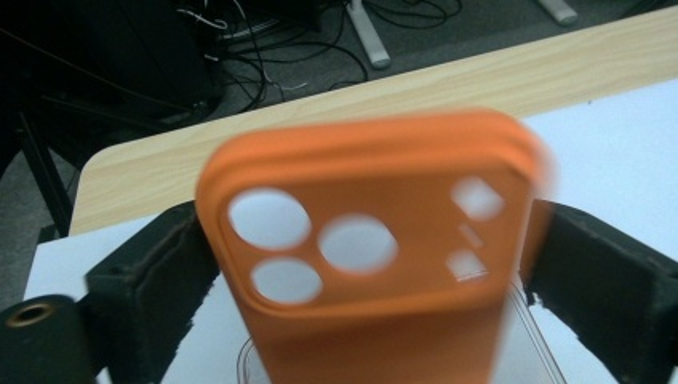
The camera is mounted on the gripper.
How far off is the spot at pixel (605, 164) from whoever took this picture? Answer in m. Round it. Approx. 0.22 meters
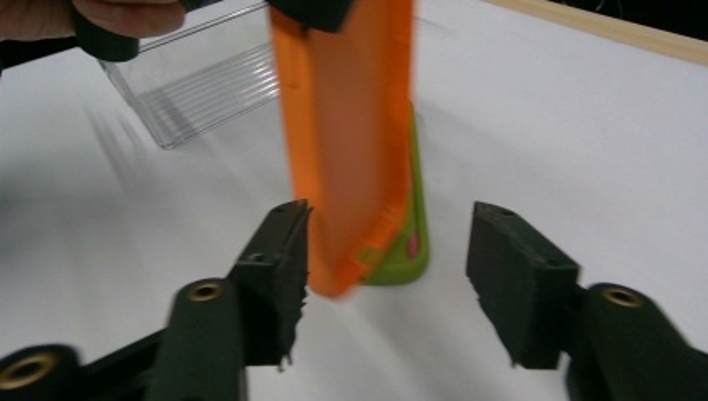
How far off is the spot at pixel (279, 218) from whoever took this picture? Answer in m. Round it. Approx. 0.09 meters
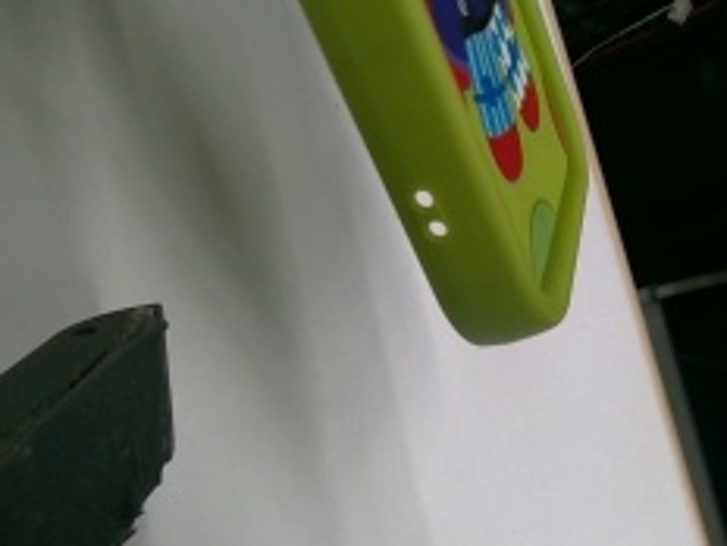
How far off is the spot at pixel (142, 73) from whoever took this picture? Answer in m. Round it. Approx. 0.15 meters
